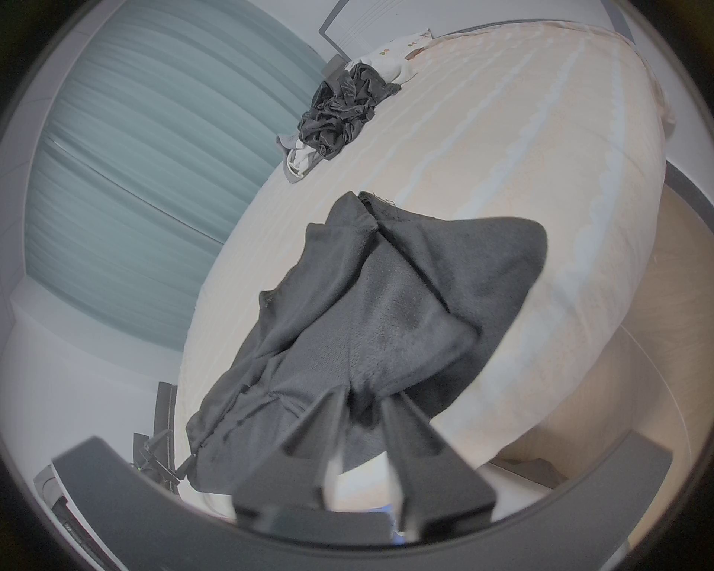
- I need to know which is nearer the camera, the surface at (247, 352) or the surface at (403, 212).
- The nearer to the camera, of the surface at (247, 352) and the surface at (403, 212), is the surface at (403, 212).
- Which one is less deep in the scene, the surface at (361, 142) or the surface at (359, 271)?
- Between the surface at (361, 142) and the surface at (359, 271), the one more in the foreground is the surface at (359, 271).
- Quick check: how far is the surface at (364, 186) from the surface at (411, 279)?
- Between the surface at (364, 186) and the surface at (411, 279), the distance is 16 cm.
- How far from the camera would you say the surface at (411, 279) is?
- The range from the camera to the surface at (411, 279) is 12 cm.
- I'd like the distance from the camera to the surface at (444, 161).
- The range from the camera to the surface at (444, 161) is 15 cm.
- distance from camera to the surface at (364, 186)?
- The estimated depth of the surface at (364, 186) from the camera is 22 cm.
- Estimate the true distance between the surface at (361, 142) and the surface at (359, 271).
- In the real scene, the surface at (361, 142) and the surface at (359, 271) are separated by 29 cm, point to point.
